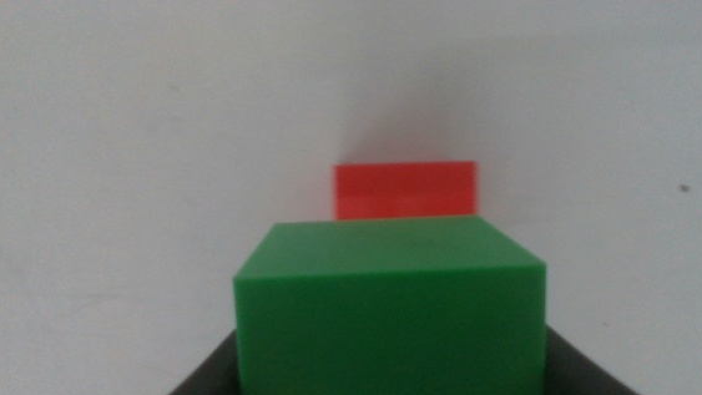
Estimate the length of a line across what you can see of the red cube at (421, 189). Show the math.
True size ≈ 6.2 cm
Edge pixels: (332, 192), (476, 188)
Size in the image = √((476 - 332)² + (192 - 188)²) = 144 px
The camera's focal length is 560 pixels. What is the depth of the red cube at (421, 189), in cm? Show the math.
Distance = focal length · true size / size in the image = 560 · 6.2 / 144 = 24.1 cm
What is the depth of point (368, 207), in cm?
23.7
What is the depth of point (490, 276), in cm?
10.8
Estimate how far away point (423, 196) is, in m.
0.239
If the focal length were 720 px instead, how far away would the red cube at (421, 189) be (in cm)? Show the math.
Distance = focal length · true size / size in the image = 720 · 6.2 / 144 = 31.0 cm
